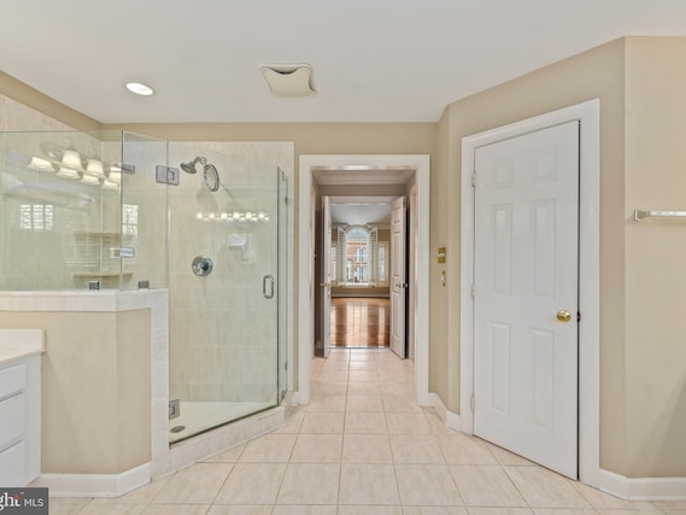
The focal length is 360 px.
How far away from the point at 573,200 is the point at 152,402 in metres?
2.64

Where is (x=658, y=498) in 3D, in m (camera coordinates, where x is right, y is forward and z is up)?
(1.66, 1.85, -1.27)

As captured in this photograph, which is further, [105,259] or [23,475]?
[105,259]

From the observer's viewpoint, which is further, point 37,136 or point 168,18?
point 37,136

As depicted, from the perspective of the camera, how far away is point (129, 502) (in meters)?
1.86

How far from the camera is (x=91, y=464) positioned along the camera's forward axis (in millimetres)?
1909

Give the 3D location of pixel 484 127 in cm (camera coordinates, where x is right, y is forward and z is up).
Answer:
(100, 250, 92)

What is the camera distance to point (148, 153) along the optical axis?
227 cm

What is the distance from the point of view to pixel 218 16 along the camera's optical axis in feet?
5.80

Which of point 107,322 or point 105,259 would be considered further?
point 105,259

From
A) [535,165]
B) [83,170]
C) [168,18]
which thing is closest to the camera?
[168,18]

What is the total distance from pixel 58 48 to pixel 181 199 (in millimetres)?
1054

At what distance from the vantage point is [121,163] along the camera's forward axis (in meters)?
2.11

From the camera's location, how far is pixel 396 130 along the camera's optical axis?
10.2ft

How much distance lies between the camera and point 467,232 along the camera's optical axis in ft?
8.36

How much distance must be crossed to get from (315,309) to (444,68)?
11.0ft

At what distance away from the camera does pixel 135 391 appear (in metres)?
1.97

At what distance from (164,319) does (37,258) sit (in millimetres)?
1035

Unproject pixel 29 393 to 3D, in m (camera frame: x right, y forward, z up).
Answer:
(-1.58, 1.84, -0.69)

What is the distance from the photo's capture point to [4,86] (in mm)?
2351

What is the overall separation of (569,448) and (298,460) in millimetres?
1608

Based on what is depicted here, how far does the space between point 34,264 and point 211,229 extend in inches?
43.4

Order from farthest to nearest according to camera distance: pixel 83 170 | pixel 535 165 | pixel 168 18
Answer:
pixel 83 170, pixel 535 165, pixel 168 18
